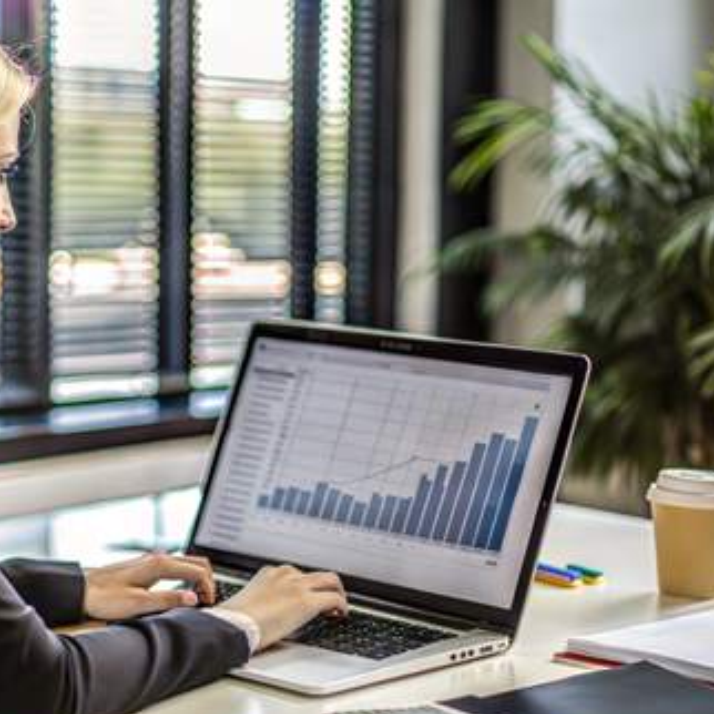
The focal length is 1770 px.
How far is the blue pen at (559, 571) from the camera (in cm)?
202.1
